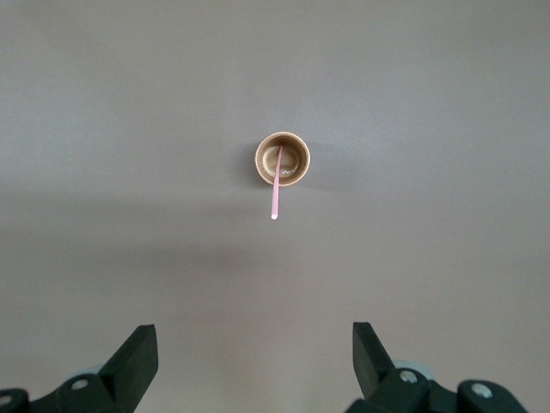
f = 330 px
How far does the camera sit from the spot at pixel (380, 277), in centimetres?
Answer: 64.5
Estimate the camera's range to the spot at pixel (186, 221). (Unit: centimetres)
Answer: 63.2
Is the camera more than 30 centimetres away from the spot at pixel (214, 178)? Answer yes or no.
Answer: yes
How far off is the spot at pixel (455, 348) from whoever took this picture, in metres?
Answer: 0.663
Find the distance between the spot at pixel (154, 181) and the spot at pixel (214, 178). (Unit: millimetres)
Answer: 114
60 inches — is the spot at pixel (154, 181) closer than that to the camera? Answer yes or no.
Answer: yes
